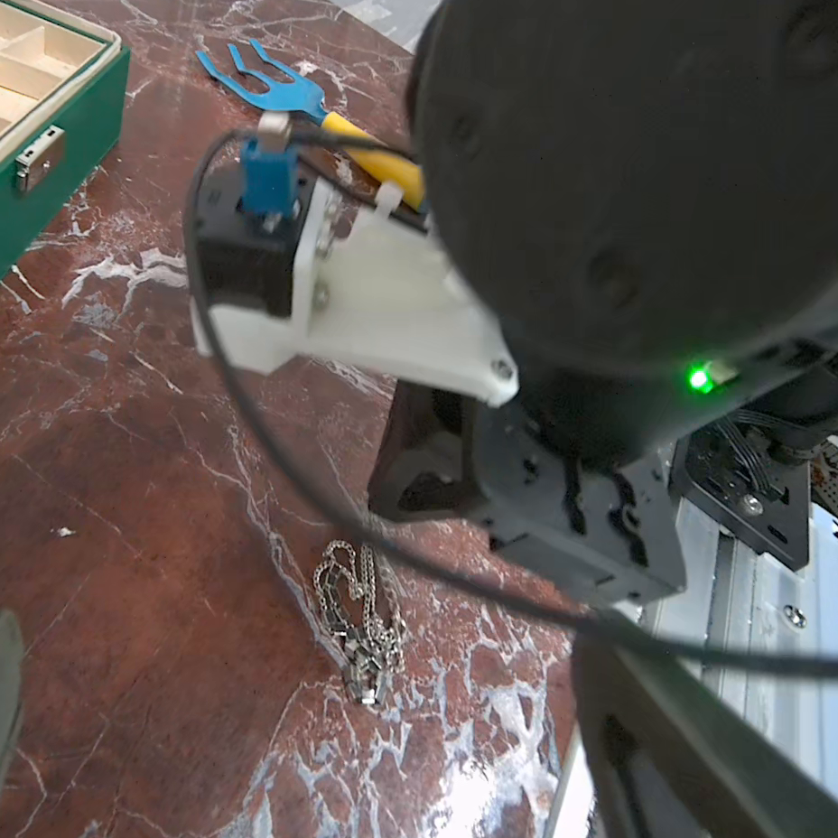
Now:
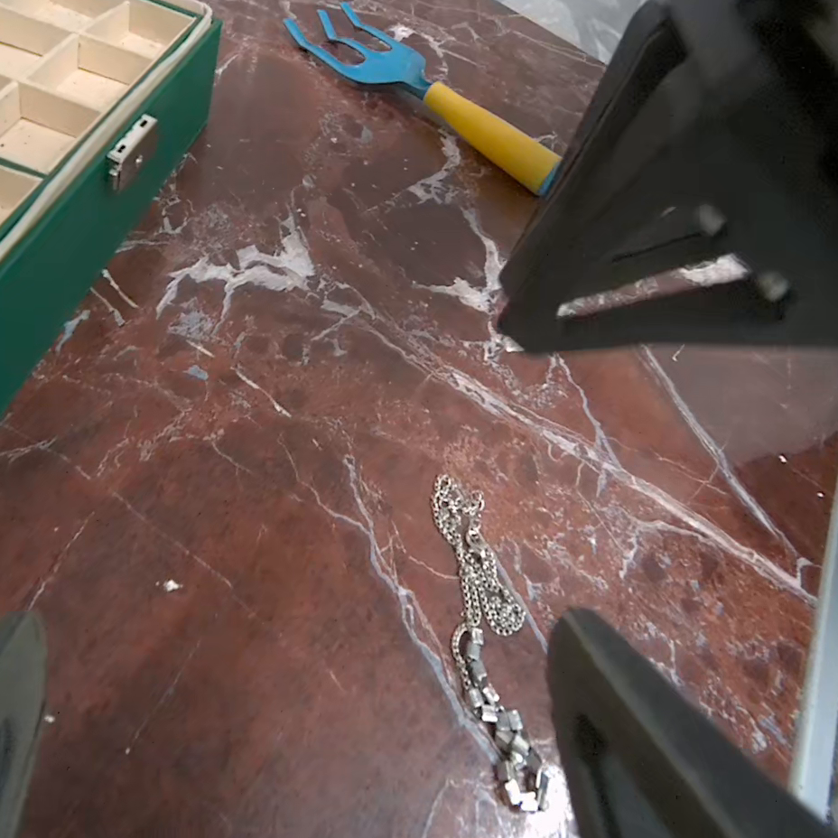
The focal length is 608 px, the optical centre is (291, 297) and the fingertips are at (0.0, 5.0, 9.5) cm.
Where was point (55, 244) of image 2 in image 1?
out of view
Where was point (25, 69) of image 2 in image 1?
out of view
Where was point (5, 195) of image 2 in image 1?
out of view
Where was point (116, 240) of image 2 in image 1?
[26, 239]
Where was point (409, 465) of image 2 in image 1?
[287, 434]
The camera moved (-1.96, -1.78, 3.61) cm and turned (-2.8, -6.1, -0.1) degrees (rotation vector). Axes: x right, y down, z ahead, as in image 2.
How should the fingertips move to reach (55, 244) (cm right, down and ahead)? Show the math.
Match in image 1: out of view, so can't triangulate
Depth by eye ≈ 20.9 cm
Right of the camera = (x - centre x) × depth / focal length = (55 - 291) × 20.9 / 608 = -8.1 cm
Down from the camera = (y - centre y) × depth / focal length = (244 - 297) × 20.9 / 608 = -1.8 cm
From the fingertips = (right, down, depth) - fingertips = (-8.1, -1.8, 20.9) - (0.0, 5.0, 9.5) = (-8.1, -6.8, 11.4) cm
If I closed now, would that point be between the fingertips? no
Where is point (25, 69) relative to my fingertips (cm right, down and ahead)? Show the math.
Match in image 1: out of view, so can't triangulate
Depth by eye ≈ 25.4 cm
Right of the camera ≈ -11.1 cm
Down from the camera ≈ -9.0 cm
From the fingertips = (right, down, depth) - fingertips = (-11.1, -9.0, 25.4) - (0.0, 5.0, 9.5) = (-11.1, -14.0, 15.9) cm
If I closed now, would that point be between the fingertips? no
